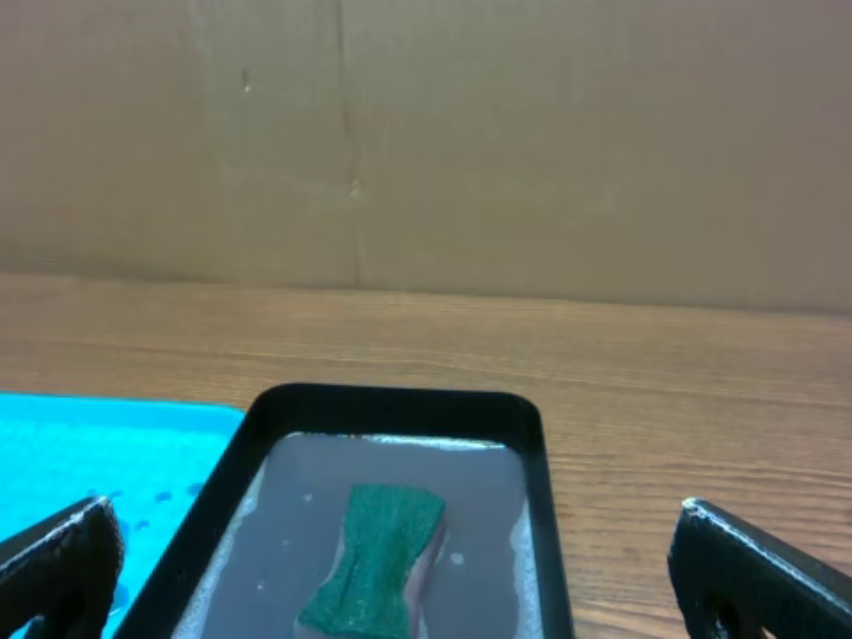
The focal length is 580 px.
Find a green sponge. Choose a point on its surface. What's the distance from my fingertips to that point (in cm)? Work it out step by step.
Where the fingertips would meet: at (391, 528), depth ≈ 9.5 cm
Green sponge: at (364, 604), depth ≈ 27.1 cm
Forward = object depth − fingertip depth = 27.1 − 9.5 = 17.6 cm
Right of the fingertips ≈ -1.3 cm
Down from the fingertips ≈ 10.1 cm
Straight-line distance = √(forward² + right² + down²) = √(17.6² + (-1.3)² + 10.1²) = 20.3 cm
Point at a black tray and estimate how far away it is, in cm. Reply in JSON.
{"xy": [297, 407], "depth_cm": 40.3}
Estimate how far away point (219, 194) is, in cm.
64.1
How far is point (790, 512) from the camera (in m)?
0.34
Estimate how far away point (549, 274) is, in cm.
60.8
